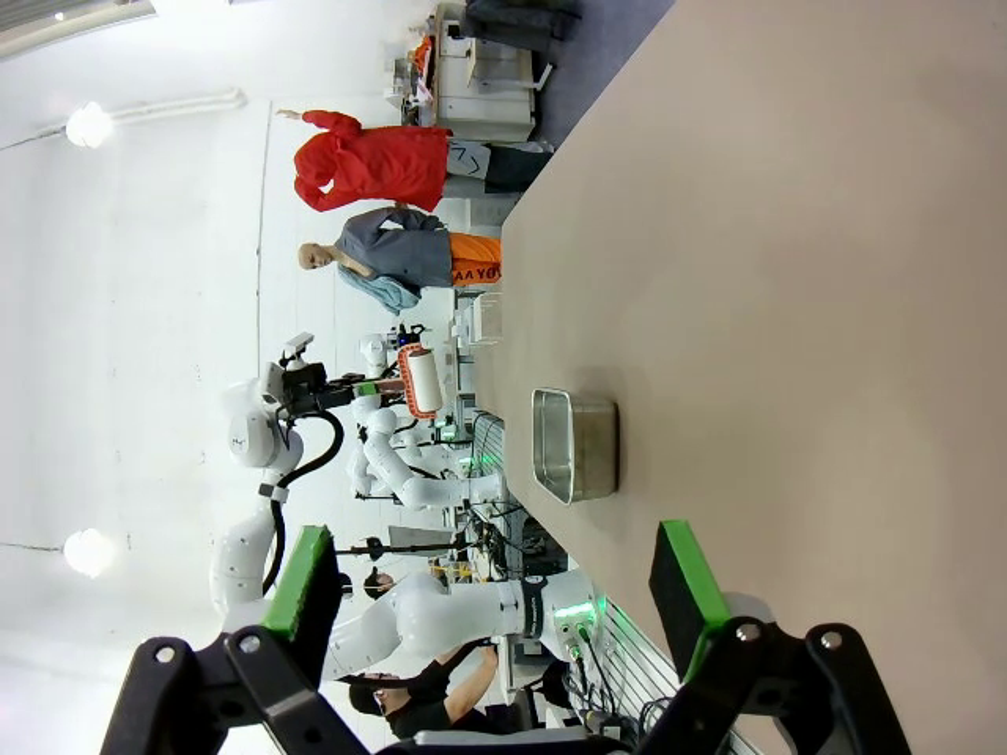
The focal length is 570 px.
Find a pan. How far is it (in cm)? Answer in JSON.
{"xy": [575, 445], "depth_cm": 58.4}
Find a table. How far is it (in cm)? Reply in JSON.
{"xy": [787, 236], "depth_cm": 32.0}
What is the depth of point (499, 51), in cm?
398.8
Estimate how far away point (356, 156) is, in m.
3.004
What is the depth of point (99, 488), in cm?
376.3
